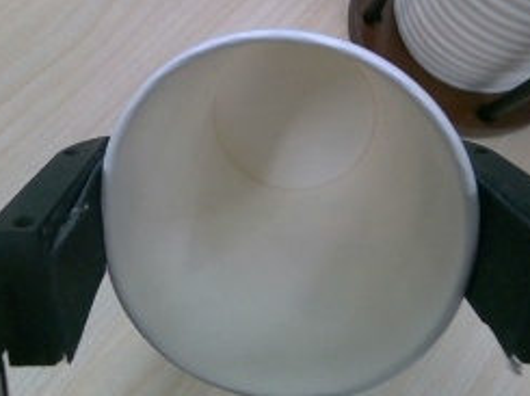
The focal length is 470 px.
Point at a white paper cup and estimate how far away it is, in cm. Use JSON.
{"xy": [290, 202], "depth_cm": 12.5}
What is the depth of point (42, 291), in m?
0.066
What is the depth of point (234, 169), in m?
0.129
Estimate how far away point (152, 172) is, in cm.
9.6
